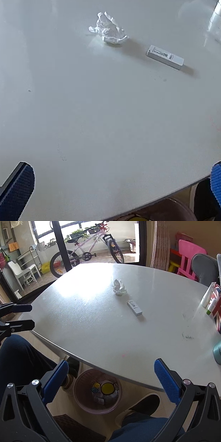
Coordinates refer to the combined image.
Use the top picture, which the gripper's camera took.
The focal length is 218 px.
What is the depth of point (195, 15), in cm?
44.2
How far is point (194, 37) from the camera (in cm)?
38.4
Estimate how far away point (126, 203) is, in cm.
19.7
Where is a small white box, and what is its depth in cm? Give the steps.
Position in the image: (164, 57)
Opposite edges: (148, 49), (183, 65)
Apparent size = sqrt((183 - 148)**2 + (65 - 49)**2) = 38 px
Physical size ~ 5.9 cm
Depth = focal length * physical size / apparent size = 218 * 5.9 / 38 = 33.8 cm
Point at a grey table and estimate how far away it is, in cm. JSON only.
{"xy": [36, 92], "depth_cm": 25.4}
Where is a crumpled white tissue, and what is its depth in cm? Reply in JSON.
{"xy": [108, 29], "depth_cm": 30.9}
